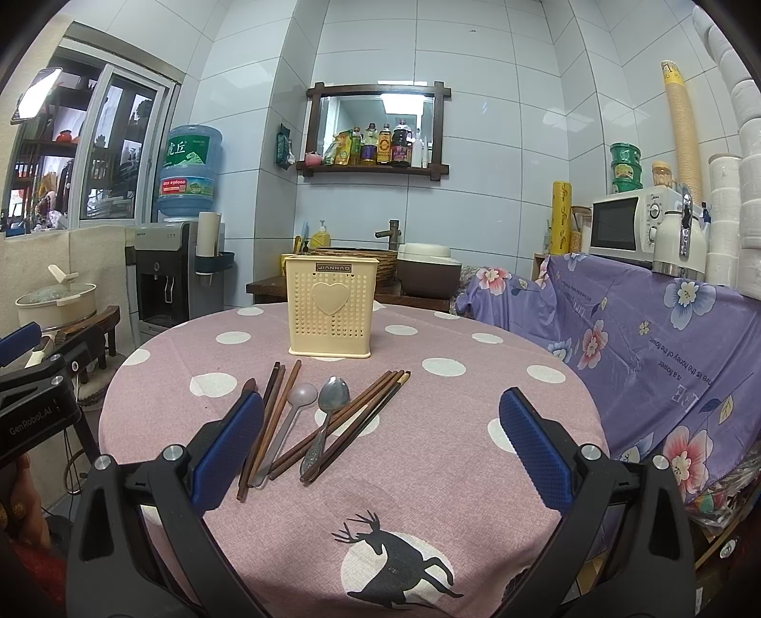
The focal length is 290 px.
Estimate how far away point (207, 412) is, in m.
0.267
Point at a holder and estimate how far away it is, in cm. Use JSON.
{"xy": [332, 304], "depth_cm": 43.8}
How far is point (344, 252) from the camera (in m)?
1.059
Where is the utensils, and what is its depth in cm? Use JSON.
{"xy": [326, 421], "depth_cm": 28.1}
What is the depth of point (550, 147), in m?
1.223
